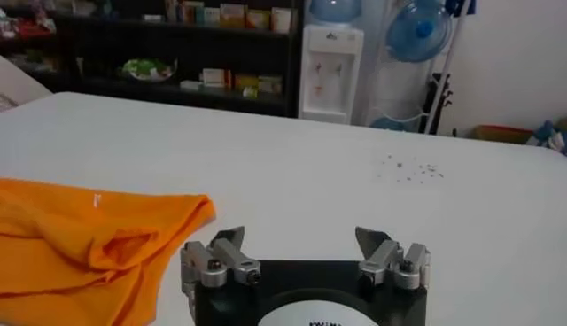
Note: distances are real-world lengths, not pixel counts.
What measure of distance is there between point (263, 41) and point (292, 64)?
31.5 cm

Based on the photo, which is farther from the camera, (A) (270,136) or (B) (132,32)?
(B) (132,32)

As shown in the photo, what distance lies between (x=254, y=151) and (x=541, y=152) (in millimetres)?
575

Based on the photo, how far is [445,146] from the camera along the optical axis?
593mm

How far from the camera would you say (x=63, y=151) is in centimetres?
51.6

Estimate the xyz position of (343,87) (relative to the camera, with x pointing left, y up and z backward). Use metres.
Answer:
(-0.294, 0.411, -1.528)

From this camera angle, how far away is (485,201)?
1.459ft

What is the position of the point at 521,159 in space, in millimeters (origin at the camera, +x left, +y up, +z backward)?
(-450, 12, -558)

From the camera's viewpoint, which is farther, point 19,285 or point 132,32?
point 132,32

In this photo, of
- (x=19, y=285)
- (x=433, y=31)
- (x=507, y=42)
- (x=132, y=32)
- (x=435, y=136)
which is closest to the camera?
(x=19, y=285)

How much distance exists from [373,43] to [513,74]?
0.811 metres

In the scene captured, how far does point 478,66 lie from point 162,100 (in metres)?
2.006

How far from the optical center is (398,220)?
402 mm

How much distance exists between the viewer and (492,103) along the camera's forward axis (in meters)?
1.750

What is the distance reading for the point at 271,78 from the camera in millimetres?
1807

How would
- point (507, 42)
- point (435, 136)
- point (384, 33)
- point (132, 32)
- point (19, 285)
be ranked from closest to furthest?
point (19, 285) → point (435, 136) → point (384, 33) → point (507, 42) → point (132, 32)

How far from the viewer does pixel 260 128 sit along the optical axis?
0.627m

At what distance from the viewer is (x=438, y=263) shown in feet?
1.120

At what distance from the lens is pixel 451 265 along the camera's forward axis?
33.9 centimetres

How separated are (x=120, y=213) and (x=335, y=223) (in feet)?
0.943

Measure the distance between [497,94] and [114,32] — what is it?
243.8 centimetres

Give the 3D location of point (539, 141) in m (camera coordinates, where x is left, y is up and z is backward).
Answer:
(-1.379, 0.135, -1.585)

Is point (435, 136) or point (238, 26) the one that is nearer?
point (435, 136)
